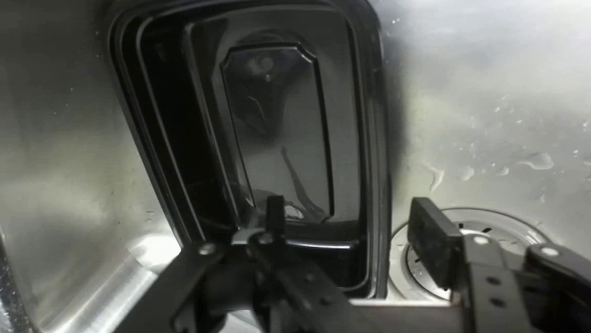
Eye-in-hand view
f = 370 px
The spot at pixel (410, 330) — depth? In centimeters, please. about 9 centimeters
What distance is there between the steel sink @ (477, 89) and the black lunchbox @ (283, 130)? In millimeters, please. about 117 millimeters
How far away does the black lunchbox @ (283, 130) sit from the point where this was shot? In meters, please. about 0.25 meters
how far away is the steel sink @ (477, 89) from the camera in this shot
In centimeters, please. about 20 centimeters
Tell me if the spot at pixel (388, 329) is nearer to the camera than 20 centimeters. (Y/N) Y
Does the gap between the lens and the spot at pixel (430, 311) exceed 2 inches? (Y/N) Y
